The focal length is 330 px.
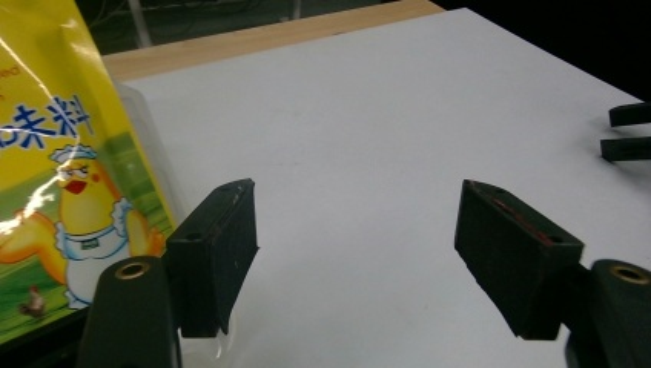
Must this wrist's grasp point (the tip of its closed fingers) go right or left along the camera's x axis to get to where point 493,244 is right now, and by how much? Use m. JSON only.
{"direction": "right", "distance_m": 0.032}

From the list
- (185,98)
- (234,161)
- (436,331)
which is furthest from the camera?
(185,98)

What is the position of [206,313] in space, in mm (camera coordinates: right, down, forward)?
(-26, 28, 71)

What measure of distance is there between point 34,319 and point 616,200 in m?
0.432

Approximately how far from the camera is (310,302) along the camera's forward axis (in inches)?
8.64

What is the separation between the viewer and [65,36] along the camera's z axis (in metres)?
0.162

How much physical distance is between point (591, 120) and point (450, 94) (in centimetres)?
17.1

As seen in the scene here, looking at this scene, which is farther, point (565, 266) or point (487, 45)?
point (487, 45)

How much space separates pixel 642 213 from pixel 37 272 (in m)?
0.442

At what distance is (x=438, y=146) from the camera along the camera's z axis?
33.1cm

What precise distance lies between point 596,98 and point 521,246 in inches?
18.94

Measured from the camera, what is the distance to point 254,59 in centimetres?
39.4

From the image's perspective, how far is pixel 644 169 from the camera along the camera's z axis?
34.4 centimetres

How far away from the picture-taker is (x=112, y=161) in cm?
17.4

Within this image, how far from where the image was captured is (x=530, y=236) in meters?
0.071

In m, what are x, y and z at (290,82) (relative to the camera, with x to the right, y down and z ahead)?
(-0.039, -0.114, 0.372)

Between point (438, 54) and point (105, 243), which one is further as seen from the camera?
point (438, 54)

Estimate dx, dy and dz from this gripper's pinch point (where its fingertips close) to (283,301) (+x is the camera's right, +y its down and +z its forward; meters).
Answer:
(-0.037, 0.069, 0.104)

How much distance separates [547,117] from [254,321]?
38.7cm

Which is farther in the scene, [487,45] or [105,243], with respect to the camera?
[487,45]

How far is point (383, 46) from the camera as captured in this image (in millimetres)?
450

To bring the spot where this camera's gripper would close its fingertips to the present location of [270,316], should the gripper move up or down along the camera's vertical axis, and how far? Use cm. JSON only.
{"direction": "down", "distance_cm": 7.7}

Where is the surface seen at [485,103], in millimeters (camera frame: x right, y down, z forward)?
(188, -95, 389)

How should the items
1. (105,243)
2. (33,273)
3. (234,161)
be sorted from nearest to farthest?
(33,273) < (105,243) < (234,161)

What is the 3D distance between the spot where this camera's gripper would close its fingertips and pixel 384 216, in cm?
16.2

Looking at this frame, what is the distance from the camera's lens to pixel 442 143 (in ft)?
1.100
